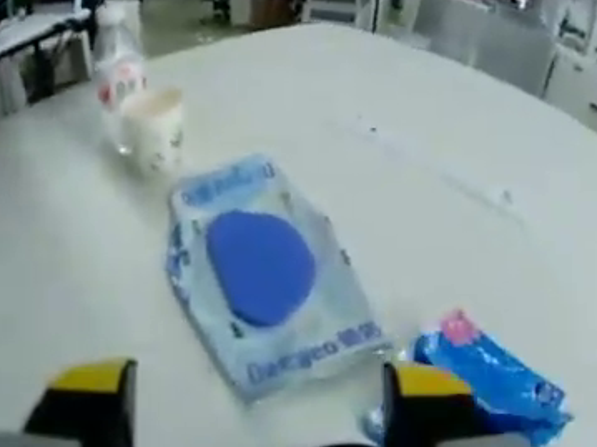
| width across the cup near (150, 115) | 6 cm |
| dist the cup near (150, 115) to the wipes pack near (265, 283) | 19 cm |
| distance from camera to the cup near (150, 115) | 31 cm |
